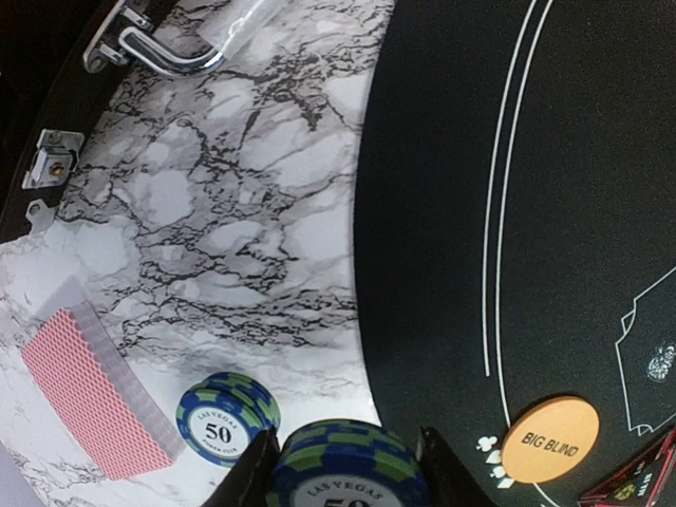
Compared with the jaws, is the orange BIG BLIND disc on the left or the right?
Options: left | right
right

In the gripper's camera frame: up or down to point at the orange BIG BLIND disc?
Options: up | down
down

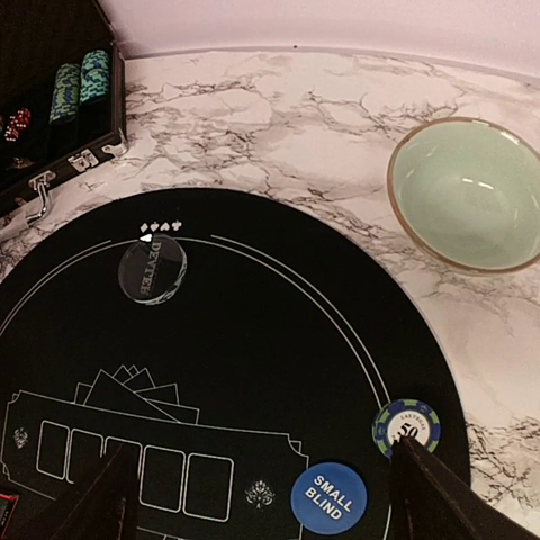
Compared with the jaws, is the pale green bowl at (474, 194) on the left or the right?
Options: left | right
right

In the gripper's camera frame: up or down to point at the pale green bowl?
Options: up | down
up

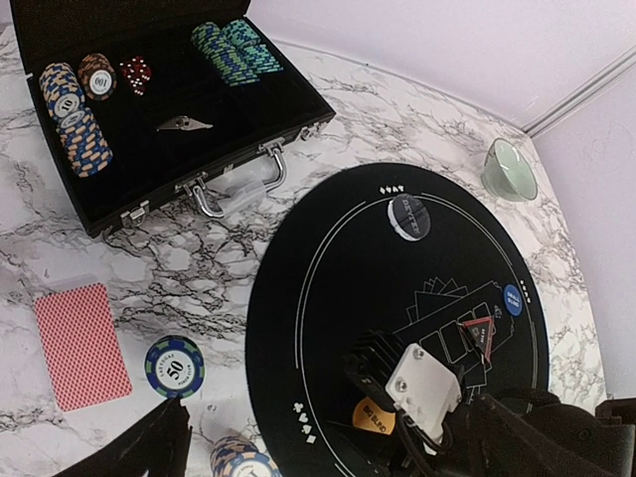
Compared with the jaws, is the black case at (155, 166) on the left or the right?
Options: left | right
left

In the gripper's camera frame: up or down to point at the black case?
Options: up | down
up

